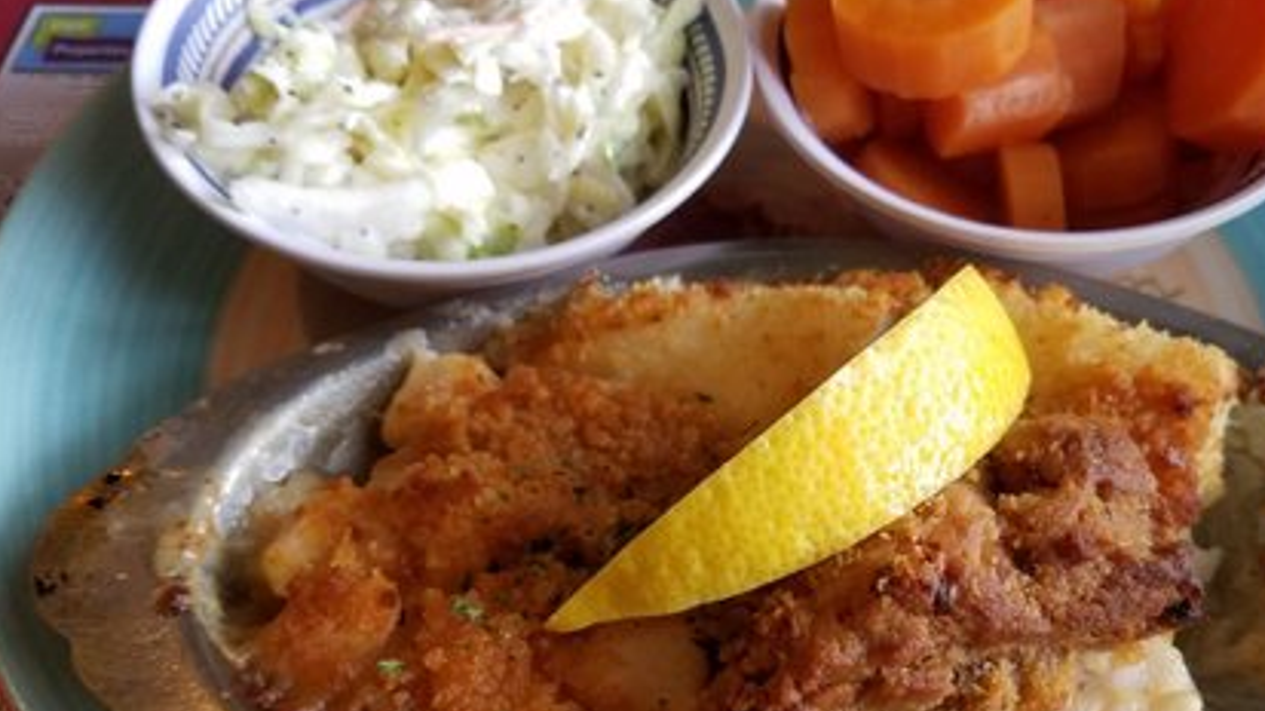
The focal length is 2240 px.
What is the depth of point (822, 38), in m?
0.44
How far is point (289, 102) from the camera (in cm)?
42.2
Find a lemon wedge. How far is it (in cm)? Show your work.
Pixel: (831, 464)
Edges: (555, 629), (1015, 335)
Size in the image = sqrt((1015 - 555)^2 + (629 - 335)^2) = 546 px
Real size ≈ 8.3 cm
Depth = focal length * real size / size in the image = 2240 * 8.3 / 546 = 34.1 cm
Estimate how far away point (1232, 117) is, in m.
0.43
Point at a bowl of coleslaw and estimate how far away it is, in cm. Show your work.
Pixel: (439, 75)
Edges: (133, 87), (745, 68)
Size in the image = sqrt((745 - 133)^2 + (87 - 68)^2) = 612 px
Real size ≈ 11.9 cm
Depth = focal length * real size / size in the image = 2240 * 11.9 / 612 = 43.6 cm
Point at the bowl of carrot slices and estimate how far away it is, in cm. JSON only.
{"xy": [1052, 59], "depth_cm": 43.6}
